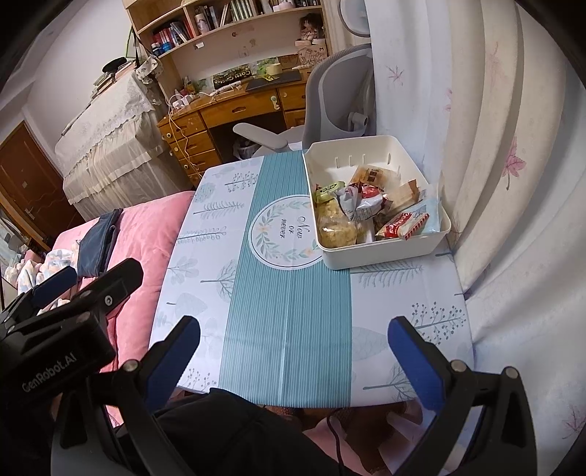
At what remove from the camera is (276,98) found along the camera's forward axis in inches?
40.44

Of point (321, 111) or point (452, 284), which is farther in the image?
point (321, 111)

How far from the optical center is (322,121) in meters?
0.612

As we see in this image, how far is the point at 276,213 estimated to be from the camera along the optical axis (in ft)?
1.707

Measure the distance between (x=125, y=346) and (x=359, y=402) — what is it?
71.3 centimetres

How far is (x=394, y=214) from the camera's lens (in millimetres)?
391

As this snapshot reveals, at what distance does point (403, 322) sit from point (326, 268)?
321 mm

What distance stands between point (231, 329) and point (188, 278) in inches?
6.74

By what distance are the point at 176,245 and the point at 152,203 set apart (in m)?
0.561

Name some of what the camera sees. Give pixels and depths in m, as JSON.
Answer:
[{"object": "white plastic bin", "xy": [381, 256], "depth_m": 0.371}, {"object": "red cookie pack", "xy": [404, 224], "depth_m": 0.317}, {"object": "small green pack", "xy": [327, 189], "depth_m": 0.436}, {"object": "crumpled silver bag", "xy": [357, 199], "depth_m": 0.332}, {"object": "small table", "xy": [286, 311], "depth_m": 0.392}]

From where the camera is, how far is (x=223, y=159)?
4.702ft

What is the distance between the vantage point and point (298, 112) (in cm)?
110.6

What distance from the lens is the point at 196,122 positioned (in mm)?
1133

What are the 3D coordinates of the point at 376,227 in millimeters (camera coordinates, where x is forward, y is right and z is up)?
(393, 152, 47)

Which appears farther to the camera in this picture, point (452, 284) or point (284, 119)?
point (284, 119)

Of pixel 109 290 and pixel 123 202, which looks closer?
pixel 109 290

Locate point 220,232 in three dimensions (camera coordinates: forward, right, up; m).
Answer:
(0.524, -0.179, 0.048)

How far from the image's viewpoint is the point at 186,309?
0.429 m
